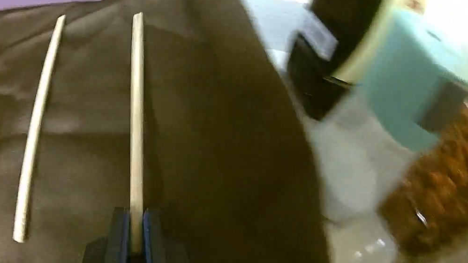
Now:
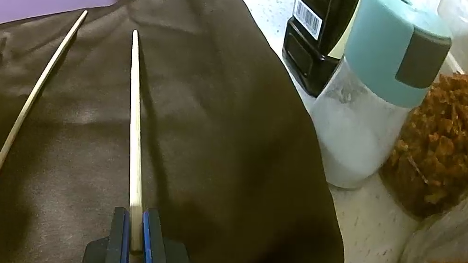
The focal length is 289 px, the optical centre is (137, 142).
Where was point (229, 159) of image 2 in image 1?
[220, 185]
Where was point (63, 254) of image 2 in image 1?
out of view
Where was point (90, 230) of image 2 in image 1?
[65, 254]
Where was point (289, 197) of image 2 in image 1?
[284, 239]
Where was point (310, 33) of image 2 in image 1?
[317, 51]
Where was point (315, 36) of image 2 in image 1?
[324, 56]
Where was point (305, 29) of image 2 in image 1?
[311, 46]
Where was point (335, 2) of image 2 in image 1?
[350, 22]
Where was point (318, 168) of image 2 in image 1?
[318, 208]
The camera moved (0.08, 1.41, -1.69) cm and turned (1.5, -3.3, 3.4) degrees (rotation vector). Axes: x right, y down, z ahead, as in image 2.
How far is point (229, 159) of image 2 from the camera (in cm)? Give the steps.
Same point in image 1: (220, 185)
Lens distortion: small
Corrected for the turn = (220, 185) rotated by (-1.5, 3.3, -3.4) degrees = (241, 188)
Shift in y = 188 - 159 = 29 px
Pixels from centre = 188 - 142 = 46 px
Depth = (focal length × move down - pixels from centre × move ahead) / shift = (289 × 1.41 - 46 × (-1.69)) / 29 = (407.49 - (-77.74)) / 29 = 485.23 / 29 = 16.7 cm
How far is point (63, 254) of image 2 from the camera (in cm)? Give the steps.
Same point in image 1: out of view, so can't triangulate
Depth by eye ≈ 14.9 cm
